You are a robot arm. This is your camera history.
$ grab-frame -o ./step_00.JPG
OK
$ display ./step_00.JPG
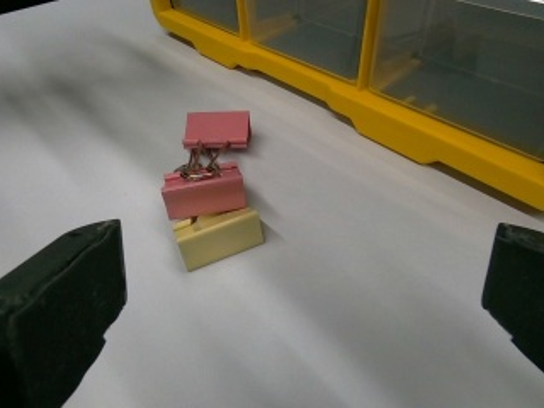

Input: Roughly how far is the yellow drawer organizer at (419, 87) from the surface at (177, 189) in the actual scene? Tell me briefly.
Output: Just about 15.0cm.
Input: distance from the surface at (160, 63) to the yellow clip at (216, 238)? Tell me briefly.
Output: Best guess: 23.7cm.
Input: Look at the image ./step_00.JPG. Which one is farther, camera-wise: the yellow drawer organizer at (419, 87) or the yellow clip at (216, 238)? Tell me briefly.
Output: the yellow drawer organizer
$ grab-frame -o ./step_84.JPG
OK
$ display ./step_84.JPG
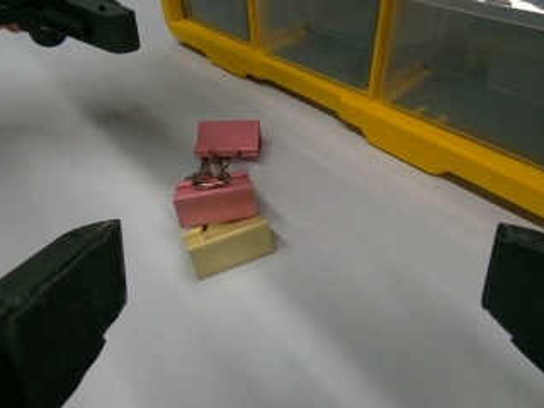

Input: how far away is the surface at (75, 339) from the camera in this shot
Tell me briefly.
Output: 6.5cm or so.
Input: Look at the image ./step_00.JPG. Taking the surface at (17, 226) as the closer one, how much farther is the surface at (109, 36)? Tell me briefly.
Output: Approximately 18.9cm.
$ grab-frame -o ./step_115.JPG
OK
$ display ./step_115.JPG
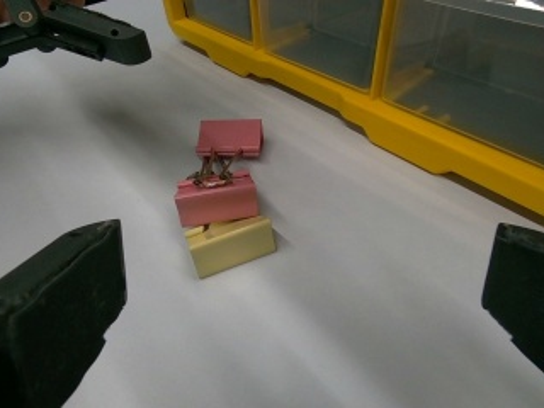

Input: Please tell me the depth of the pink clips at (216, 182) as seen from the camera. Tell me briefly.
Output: 19.5cm, roughly.
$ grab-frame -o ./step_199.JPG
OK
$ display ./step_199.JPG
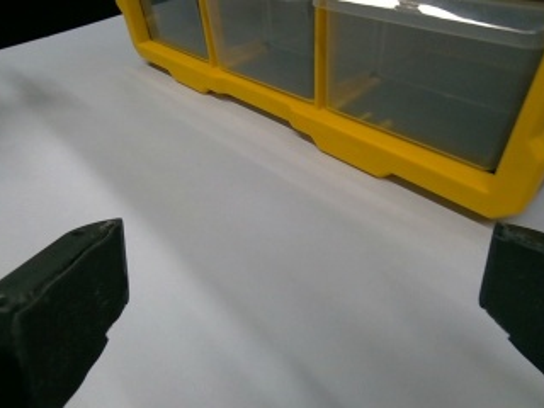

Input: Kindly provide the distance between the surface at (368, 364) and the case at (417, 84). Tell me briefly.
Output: ~14.1cm
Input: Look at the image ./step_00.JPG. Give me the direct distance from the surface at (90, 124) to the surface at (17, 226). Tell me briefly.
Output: Close to 10.2cm.
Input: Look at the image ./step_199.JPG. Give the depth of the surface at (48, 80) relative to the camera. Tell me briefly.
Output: 40.2cm, roughly.
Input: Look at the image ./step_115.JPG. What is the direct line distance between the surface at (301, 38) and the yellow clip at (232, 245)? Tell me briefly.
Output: approx 17.1cm
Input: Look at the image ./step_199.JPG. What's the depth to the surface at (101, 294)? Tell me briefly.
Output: Roughly 7.6cm from the viewpoint.
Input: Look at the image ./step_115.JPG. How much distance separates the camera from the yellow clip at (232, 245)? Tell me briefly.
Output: The yellow clip at (232, 245) sits about 18.1cm away.
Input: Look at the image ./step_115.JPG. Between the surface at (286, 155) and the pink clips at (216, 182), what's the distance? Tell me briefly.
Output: Close to 7.0cm.
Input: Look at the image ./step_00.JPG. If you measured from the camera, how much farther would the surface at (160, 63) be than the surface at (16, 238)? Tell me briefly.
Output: That's about 14.0cm.
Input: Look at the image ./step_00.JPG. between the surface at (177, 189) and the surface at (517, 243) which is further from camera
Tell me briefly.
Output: I'd go with the surface at (177, 189).
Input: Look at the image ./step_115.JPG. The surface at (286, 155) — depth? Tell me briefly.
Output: Looks like 24.9cm.
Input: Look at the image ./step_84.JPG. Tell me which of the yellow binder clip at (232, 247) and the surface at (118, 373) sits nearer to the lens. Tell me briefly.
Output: Pretty sure it's the surface at (118, 373).
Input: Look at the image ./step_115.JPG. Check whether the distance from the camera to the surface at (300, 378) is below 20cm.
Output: yes
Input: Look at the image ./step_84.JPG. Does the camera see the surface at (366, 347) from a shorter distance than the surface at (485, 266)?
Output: yes
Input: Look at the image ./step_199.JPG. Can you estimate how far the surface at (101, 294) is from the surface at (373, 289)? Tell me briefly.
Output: Straight line: 13.0cm.
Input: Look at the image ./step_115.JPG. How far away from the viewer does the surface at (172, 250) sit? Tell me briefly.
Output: Estimated at 19.8cm.
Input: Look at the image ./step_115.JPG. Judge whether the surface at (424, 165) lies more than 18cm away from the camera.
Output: yes
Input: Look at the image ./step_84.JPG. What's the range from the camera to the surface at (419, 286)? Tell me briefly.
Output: 17.4cm from the camera.
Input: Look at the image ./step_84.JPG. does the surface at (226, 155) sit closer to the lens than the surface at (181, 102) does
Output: yes
